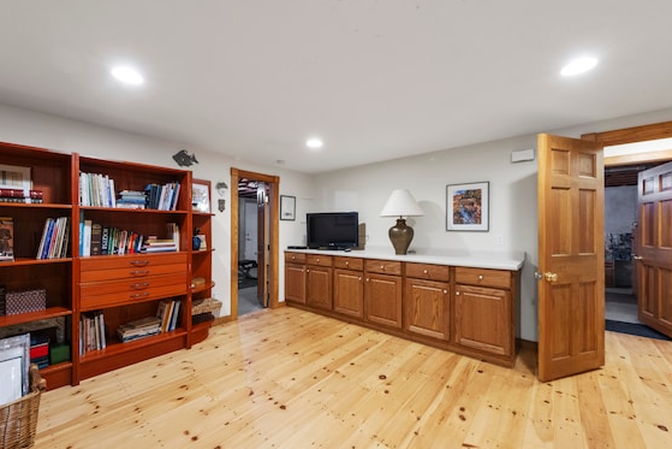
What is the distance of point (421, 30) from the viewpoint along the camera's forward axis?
139 cm

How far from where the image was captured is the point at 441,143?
3.26 m

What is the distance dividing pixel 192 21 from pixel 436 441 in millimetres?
2530

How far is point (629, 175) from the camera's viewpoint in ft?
16.9

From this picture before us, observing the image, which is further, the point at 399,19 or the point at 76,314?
the point at 76,314

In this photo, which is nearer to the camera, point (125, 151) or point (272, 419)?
point (272, 419)

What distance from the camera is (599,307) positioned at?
2.51m

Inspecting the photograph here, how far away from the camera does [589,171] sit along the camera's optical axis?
8.27ft

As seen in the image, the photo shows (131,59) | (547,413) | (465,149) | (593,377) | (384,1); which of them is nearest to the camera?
(384,1)

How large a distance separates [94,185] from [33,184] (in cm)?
42

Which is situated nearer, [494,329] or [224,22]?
[224,22]

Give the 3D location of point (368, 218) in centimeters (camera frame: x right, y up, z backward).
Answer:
(47, 9, -423)

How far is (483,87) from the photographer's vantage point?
1959 millimetres

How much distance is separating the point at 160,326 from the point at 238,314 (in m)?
1.26

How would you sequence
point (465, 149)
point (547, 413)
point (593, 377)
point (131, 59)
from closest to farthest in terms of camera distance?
point (131, 59) < point (547, 413) < point (593, 377) < point (465, 149)

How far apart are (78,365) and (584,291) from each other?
415 cm

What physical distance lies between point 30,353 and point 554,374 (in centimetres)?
398

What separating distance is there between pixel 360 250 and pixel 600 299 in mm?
2526

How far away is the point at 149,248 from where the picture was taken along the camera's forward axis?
2.71 m

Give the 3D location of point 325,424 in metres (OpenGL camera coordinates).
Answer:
(-0.07, -1.25, -1.80)

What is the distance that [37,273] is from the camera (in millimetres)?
2289

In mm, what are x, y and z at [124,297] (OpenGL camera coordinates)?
(-1829, -633, -2437)

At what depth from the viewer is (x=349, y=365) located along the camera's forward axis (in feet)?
8.47
